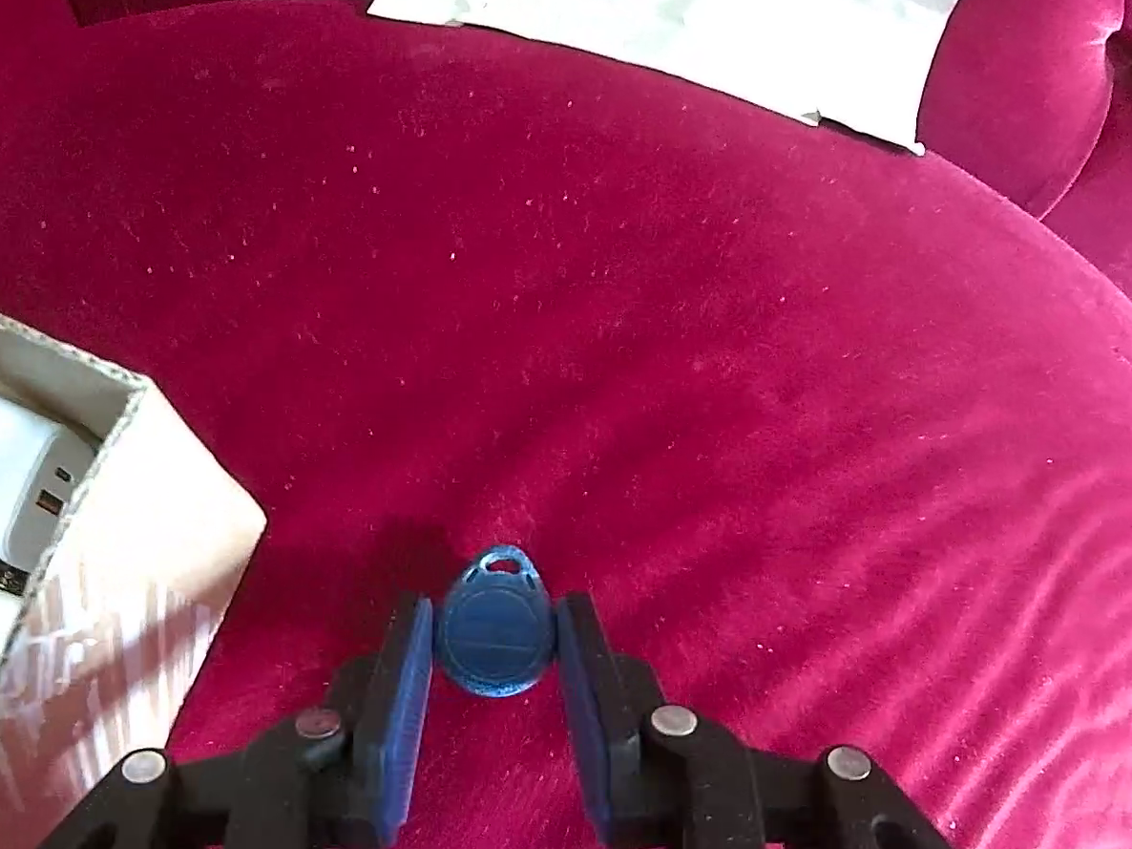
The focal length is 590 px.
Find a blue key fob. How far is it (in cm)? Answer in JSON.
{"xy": [497, 617], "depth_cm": 11.2}
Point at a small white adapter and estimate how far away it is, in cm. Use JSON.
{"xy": [5, 475], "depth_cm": 11.6}
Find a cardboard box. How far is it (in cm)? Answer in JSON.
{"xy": [126, 600], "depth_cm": 9.2}
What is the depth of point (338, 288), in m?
0.171
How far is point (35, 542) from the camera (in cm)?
12.4
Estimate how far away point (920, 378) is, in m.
0.163
